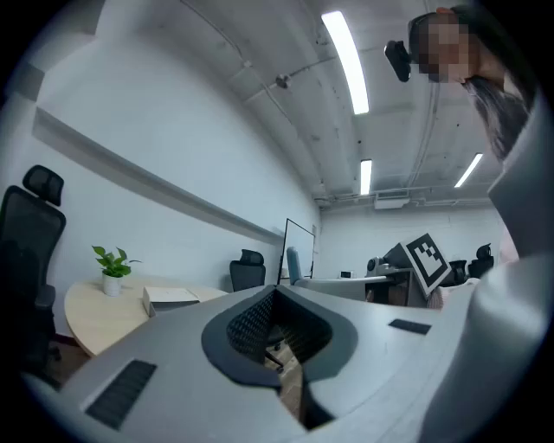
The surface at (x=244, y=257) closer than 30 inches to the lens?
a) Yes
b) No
b) No

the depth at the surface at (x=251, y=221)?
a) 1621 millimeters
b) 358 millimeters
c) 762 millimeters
a) 1621 millimeters

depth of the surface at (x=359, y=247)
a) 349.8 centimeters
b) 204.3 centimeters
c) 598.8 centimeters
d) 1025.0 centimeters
a) 349.8 centimeters

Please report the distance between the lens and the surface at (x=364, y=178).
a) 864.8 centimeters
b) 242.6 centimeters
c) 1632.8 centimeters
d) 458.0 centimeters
b) 242.6 centimeters

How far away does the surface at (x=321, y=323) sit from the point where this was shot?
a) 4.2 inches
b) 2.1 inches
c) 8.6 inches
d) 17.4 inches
b) 2.1 inches

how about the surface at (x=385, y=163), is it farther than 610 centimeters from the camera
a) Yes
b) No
b) No

